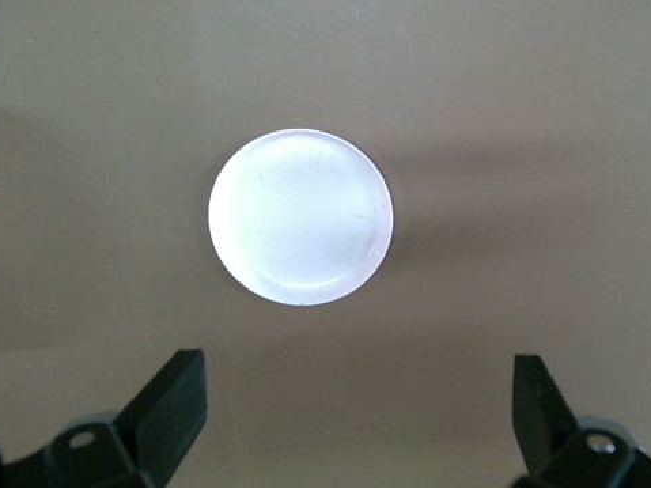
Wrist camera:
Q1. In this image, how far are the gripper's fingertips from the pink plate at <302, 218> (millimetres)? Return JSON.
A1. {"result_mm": 394}

